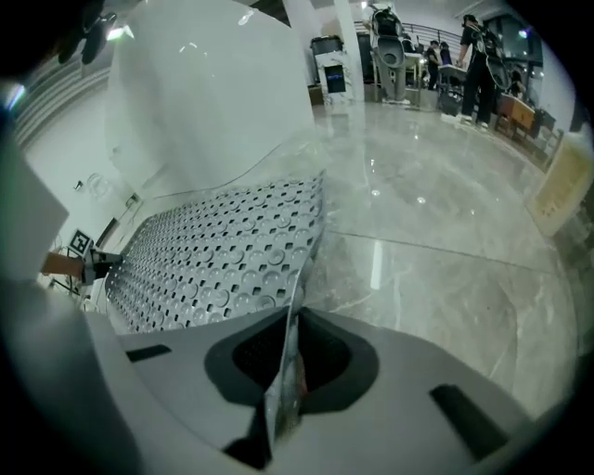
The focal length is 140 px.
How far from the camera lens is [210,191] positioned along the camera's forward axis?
355 mm

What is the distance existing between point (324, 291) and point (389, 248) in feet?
0.282

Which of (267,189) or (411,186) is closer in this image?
(411,186)

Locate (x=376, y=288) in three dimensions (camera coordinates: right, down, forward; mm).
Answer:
(71, 47, 118)

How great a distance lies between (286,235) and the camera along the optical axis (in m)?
0.177

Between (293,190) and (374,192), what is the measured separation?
133 mm

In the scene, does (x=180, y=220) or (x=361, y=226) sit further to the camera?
(x=180, y=220)

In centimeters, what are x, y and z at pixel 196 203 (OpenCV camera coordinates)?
(-27.9, -9.6, 31.8)

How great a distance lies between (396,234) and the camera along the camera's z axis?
14.7 cm

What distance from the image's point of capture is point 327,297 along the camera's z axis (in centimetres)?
12.3

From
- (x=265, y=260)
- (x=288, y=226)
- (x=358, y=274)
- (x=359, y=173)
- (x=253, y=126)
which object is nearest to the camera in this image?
(x=358, y=274)

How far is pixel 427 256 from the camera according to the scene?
121 mm

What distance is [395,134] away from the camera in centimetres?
35.8

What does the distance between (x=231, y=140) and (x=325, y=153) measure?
245 millimetres

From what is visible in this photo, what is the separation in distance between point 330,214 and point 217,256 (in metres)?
0.170

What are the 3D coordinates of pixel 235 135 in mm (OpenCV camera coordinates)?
(-170, -270, 296)

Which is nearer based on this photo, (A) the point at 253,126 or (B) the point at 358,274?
(B) the point at 358,274

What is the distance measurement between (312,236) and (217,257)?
0.136 m

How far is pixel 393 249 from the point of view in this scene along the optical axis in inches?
5.38

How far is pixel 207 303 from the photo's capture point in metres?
0.141

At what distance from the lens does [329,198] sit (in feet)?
0.678

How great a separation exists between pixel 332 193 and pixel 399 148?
0.273m

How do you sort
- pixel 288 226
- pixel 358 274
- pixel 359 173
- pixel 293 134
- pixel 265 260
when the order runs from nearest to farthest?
pixel 358 274 → pixel 265 260 → pixel 288 226 → pixel 359 173 → pixel 293 134
